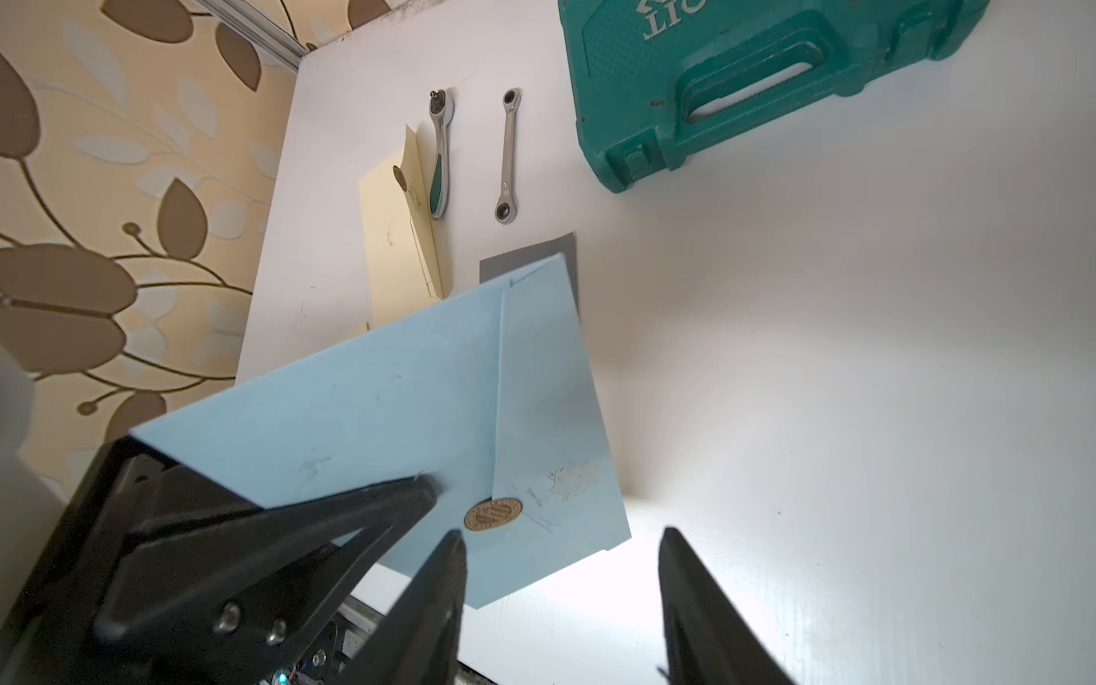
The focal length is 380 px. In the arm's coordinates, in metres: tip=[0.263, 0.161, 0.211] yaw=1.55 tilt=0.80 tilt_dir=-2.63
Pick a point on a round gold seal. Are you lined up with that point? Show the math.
Round gold seal: pixel (494, 515)
Where the gripper would land if lowered vertically: (692, 468)
Error right in the picture ≈ -0.071 m
Error up in the picture ≈ -0.011 m
Picture right, in the arm's axes = (cos(yaw), sin(yaw)) = (cos(1.55), sin(1.55)) = (0.021, 1.000)
Picture up, in the arm's axes = (-sin(yaw), cos(yaw)) = (-1.000, 0.021)
Move = error right × picture right + error up × picture up = -0.071 × (0.021, 1.000) + (-0.011) × (-1.000, 0.021) = (0.010, -0.071) m
New position = tip + move = (0.263, 0.161) + (0.010, -0.071) = (0.273, 0.090) m
Distance to move = √(0.010² + (-0.071)²) = 0.072 m
Lined up (within 0.02 m)? 0.072 ≥ 0.02, so no
